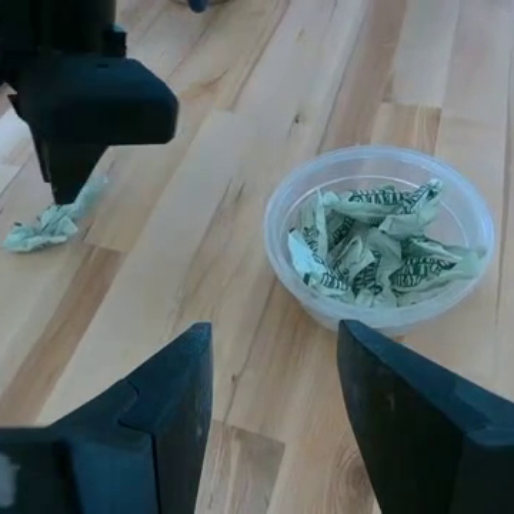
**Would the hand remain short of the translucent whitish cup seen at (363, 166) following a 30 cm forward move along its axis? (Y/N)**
N

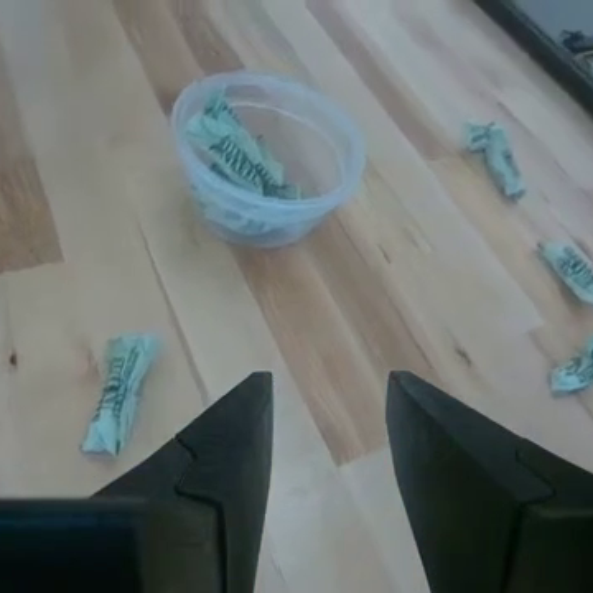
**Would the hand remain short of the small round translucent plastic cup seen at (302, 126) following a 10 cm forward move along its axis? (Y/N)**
Y

